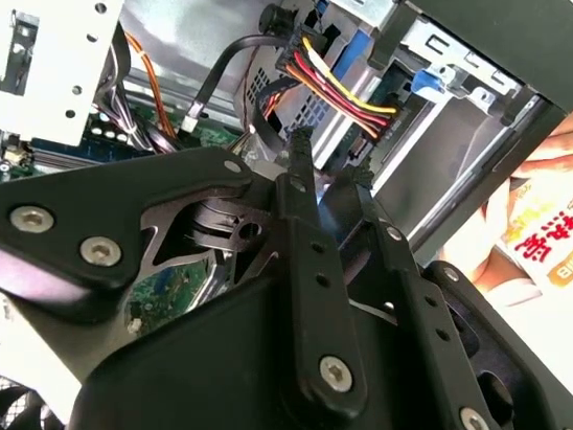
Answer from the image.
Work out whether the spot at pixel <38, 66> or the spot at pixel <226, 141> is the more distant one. the spot at pixel <226, 141>
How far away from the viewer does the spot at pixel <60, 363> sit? 2.5 inches
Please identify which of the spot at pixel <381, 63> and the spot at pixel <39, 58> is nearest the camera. the spot at pixel <39, 58>
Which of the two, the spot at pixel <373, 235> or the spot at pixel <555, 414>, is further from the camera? the spot at pixel <373, 235>
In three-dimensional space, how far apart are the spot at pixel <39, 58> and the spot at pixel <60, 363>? 4.4 inches
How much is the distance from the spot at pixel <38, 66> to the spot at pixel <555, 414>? 6.7 inches
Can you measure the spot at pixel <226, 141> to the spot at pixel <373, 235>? 9.9 inches
